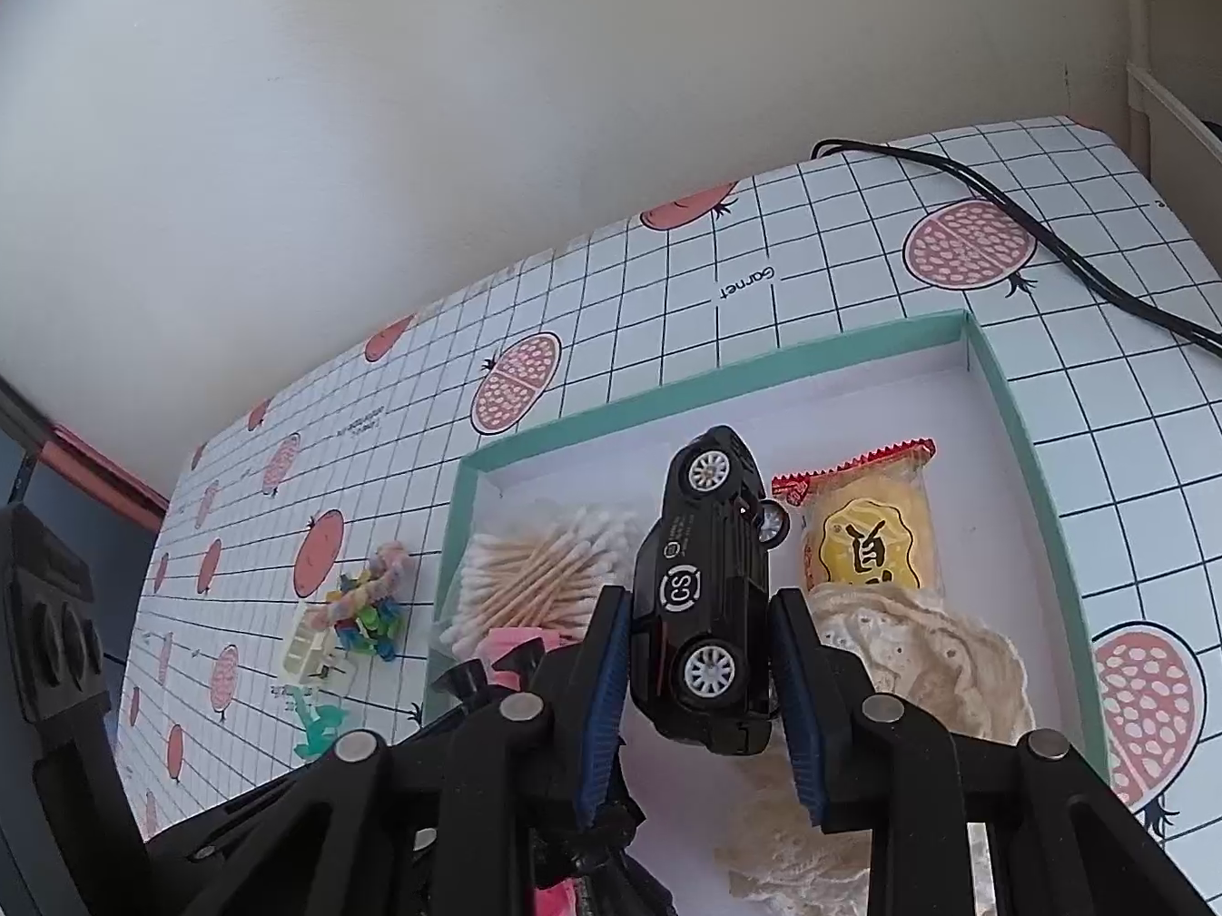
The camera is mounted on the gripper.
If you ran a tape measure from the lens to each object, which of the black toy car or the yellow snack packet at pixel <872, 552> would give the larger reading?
the yellow snack packet
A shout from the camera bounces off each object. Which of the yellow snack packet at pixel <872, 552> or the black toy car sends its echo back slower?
the yellow snack packet
